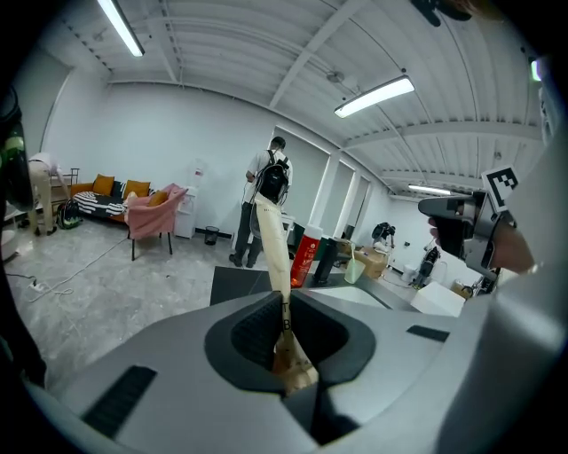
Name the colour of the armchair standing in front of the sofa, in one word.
pink
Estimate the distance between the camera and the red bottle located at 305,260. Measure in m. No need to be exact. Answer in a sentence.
It's about 0.4 m away.
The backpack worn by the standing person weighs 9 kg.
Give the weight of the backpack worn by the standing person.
9 kg
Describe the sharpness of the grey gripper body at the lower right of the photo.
blurry, out of focus
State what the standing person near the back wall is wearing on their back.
a black backpack
